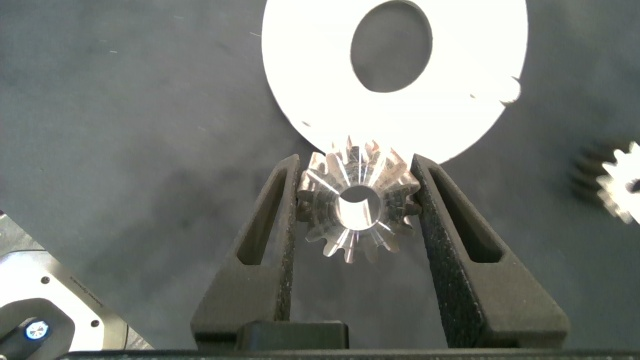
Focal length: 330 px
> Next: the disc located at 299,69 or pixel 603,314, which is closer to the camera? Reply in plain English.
The disc located at 299,69 is the nearer one.
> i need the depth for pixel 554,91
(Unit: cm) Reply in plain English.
Pixel 554,91 sits about 18.5 cm away.
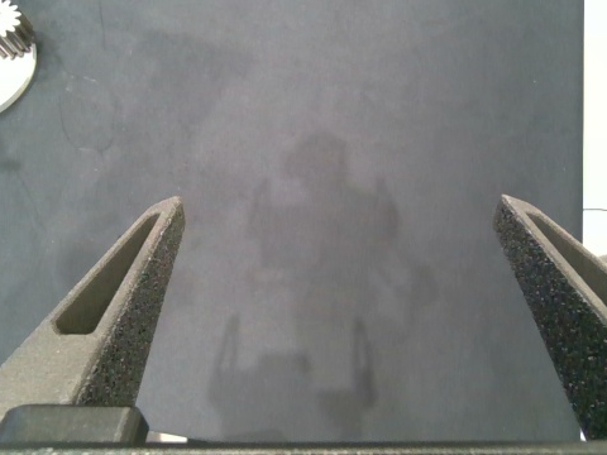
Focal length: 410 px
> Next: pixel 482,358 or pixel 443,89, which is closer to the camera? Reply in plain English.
Pixel 482,358 is the nearer one.
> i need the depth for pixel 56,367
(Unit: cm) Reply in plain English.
Pixel 56,367 sits about 7.0 cm away.
